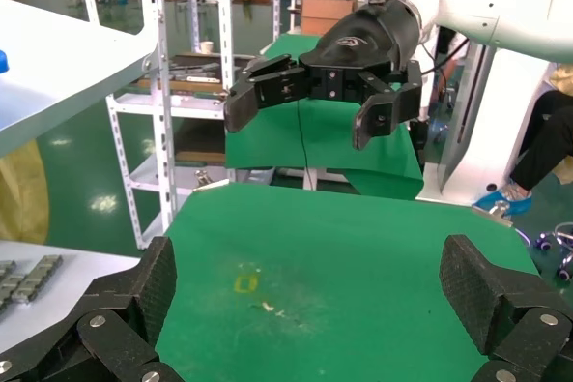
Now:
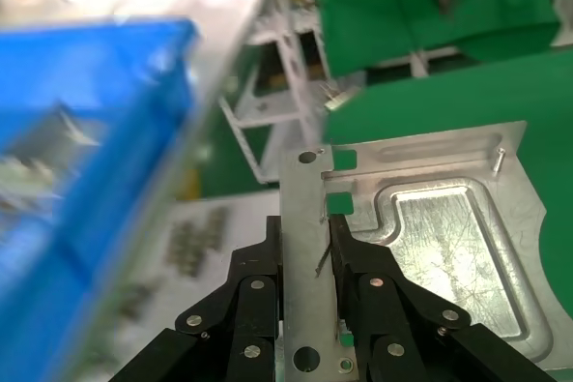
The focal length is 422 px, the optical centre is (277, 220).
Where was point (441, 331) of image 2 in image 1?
on the gripper
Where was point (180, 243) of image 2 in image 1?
out of view
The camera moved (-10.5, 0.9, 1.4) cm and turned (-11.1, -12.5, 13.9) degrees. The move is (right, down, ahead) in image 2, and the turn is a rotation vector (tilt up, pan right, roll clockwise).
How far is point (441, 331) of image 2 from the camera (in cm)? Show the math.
Match in image 1: it moves with the camera, so can't triangulate
Depth by eye ≈ 10.4 cm
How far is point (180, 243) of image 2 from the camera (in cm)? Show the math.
Match in image 1: out of view, so can't triangulate
Depth by eye ≈ 73.6 cm
